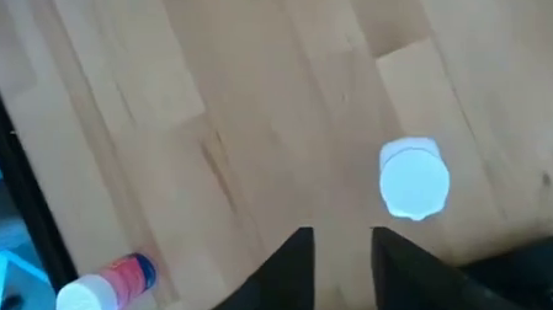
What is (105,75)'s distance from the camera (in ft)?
1.107

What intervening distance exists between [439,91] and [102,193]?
280 millimetres

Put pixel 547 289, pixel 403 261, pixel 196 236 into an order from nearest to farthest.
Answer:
pixel 403 261 → pixel 547 289 → pixel 196 236

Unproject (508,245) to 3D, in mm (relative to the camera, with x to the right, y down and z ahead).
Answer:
(165, 64, 264)

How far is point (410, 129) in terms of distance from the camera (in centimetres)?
27.7

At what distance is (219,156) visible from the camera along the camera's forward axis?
0.319 m

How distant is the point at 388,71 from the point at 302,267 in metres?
0.233

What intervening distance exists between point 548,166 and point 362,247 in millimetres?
141

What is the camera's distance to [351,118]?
0.948 feet

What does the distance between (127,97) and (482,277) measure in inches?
11.95

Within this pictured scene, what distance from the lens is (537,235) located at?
25.7cm

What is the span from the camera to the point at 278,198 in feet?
1.011

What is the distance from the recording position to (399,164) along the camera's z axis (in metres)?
0.215

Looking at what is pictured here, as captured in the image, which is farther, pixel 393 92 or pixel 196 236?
pixel 196 236

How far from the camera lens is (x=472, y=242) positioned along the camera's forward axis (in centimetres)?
27.0

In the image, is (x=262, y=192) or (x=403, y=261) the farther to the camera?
(x=262, y=192)

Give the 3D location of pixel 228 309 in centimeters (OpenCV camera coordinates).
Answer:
(-0.7, 2.4, 6.1)

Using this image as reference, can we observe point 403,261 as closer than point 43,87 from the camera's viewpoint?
Yes

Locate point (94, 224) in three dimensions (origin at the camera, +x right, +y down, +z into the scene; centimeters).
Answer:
(-15.5, 6.0, 34.9)

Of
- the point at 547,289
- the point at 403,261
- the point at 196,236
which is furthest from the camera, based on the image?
the point at 196,236

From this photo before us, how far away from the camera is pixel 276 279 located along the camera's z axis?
2.73 inches

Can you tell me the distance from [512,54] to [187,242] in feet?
0.924

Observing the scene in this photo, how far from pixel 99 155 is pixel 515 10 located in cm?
33.4
